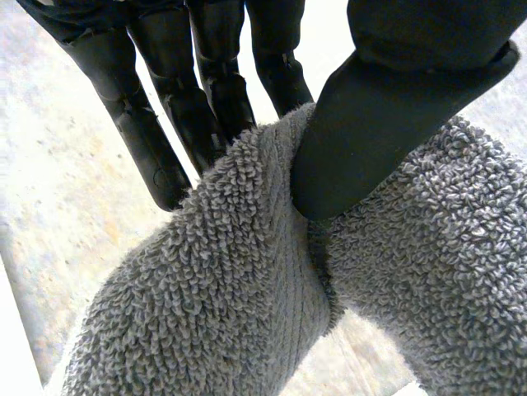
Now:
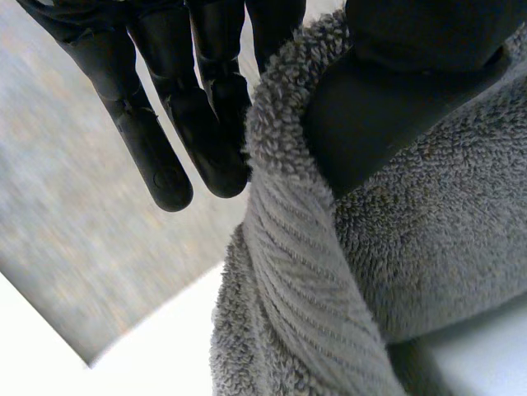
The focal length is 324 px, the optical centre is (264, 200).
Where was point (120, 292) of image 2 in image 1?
out of view
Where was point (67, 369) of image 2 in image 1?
out of view
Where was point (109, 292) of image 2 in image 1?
out of view
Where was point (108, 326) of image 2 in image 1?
out of view
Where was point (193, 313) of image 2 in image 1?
out of view
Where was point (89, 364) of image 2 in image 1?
out of view
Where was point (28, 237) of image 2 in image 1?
out of view
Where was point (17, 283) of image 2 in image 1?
out of view
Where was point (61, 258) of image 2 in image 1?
out of view
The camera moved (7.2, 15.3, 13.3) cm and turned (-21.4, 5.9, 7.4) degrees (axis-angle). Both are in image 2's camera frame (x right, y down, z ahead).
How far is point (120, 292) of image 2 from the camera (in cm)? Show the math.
Match in image 1: out of view, so can't triangulate
Depth by eye ≈ 60.5 cm
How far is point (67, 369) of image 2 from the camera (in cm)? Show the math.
Match in image 1: out of view, so can't triangulate
Depth by eye ≈ 54.3 cm
